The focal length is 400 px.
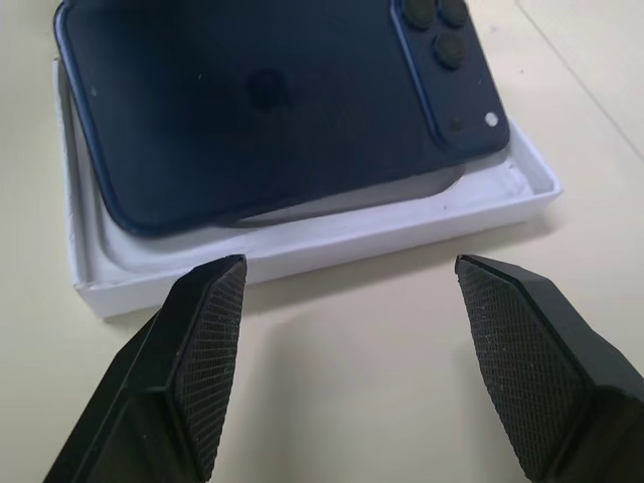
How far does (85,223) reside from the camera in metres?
0.128

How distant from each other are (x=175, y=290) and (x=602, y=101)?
0.945 feet

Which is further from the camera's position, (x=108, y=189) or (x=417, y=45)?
(x=417, y=45)

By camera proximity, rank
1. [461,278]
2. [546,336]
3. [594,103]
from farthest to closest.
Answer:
1. [594,103]
2. [461,278]
3. [546,336]

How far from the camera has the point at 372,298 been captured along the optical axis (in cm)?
14.7

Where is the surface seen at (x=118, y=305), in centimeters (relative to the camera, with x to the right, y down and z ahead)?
(-6.0, 1.9, 12.0)

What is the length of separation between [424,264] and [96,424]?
0.430 feet

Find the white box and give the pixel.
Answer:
(332, 236)

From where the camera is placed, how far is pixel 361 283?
150 millimetres

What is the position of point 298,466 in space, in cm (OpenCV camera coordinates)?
(-0.5, 6.3, 11.1)

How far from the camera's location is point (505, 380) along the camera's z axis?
3.05 inches

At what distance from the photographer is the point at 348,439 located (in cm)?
11.8

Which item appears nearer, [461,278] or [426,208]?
[461,278]

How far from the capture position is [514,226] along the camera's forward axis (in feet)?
0.599

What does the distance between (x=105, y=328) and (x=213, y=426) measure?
0.072 meters

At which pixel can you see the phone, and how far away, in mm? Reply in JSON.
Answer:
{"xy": [271, 96], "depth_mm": 138}

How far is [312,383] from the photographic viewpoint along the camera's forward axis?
0.126m

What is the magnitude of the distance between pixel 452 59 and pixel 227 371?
151mm

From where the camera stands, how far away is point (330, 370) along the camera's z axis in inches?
5.10
